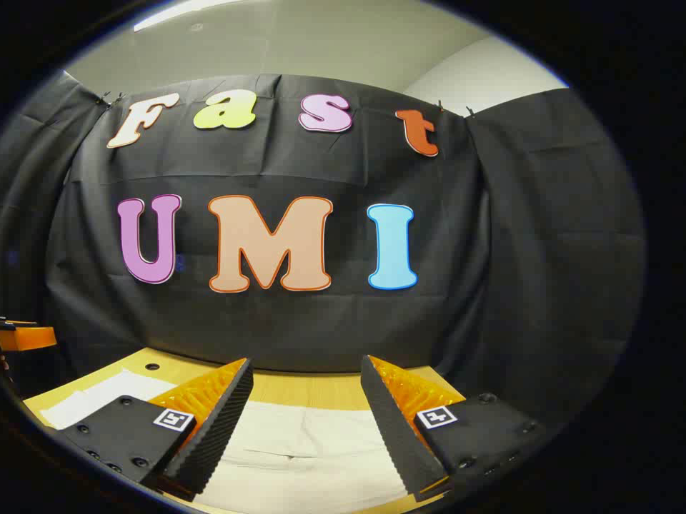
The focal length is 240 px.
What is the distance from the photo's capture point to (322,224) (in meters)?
0.66

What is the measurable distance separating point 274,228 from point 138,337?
0.68m

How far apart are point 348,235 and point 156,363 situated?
80.7 centimetres

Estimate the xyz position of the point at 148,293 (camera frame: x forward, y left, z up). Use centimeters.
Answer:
(51.1, 58.9, -12.4)

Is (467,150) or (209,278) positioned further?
(467,150)

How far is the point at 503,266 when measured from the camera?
2.384 feet

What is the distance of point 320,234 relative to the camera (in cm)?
65.4

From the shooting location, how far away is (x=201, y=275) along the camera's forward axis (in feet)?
1.84

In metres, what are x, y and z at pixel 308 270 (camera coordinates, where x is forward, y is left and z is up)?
(0.646, 0.097, -0.043)

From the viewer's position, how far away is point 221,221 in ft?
1.83

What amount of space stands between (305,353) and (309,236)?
410 millimetres

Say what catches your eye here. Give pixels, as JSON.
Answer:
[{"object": "trousers", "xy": [299, 450]}, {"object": "cloth", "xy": [84, 400]}]

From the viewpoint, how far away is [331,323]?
26.16 inches

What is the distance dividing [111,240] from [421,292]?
1.04 meters

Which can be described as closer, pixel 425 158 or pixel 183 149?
pixel 183 149

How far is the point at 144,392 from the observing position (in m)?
0.32

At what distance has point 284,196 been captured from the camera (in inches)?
24.80

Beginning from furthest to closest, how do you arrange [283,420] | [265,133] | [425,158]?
[425,158], [265,133], [283,420]
